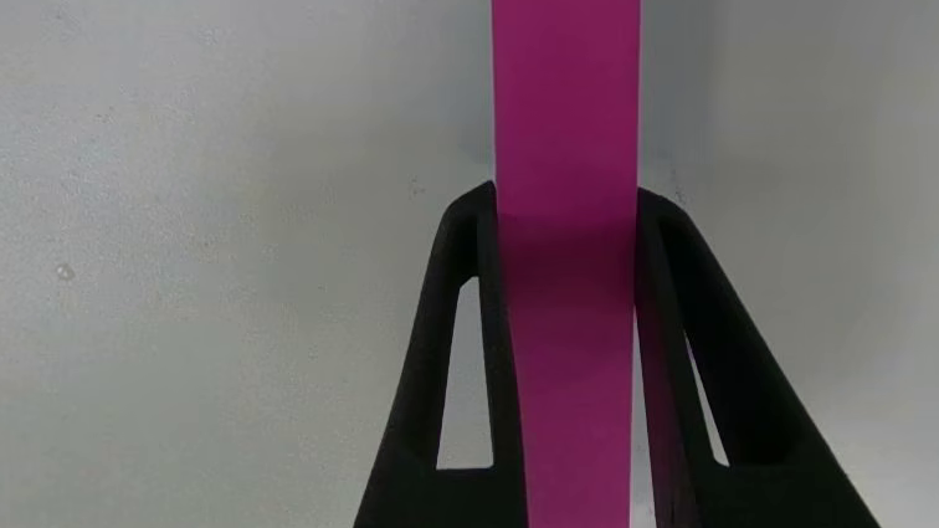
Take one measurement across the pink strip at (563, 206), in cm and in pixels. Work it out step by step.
Actual span ≈ 1.9 cm
Edges: (497, 206), (636, 206)
Span in pixels = 636 − 497 = 139 px
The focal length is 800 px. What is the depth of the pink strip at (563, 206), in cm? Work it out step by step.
Distance = focal length × actual span / span in pixels = 800 × 1.9 / 139 = 10.9 cm
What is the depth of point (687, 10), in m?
0.127
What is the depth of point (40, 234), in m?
0.136
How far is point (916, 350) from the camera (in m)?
0.141
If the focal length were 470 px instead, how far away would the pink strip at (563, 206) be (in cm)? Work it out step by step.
Distance = focal length × actual span / span in pixels = 470 × 1.9 / 139 = 6.4 cm
